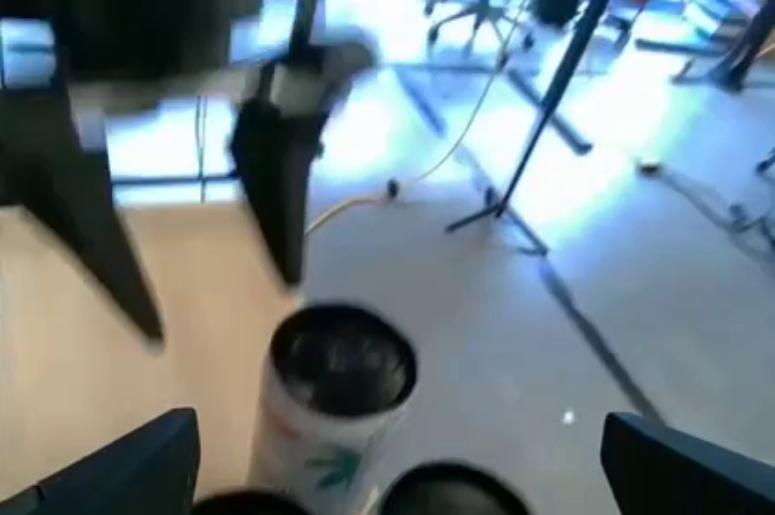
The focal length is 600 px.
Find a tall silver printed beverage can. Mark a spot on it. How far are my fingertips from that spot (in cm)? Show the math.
Where the fingertips would meet: pixel (417, 431), depth ≈ 10.9 cm
Tall silver printed beverage can: pixel (341, 361), depth ≈ 21.4 cm
Ahead = object depth − fingertip depth = 21.4 − 10.9 = 10.5 cm
Right of the fingertips ≈ -1.7 cm
Down from the fingertips ≈ -0.7 cm
Distance = √(ahead² + right² + down²) = √(10.5² + (-1.7)² + (-0.7)²) = 10.7 cm
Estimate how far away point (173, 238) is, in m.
0.462
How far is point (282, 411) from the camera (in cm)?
21.0
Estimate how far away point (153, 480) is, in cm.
8.5
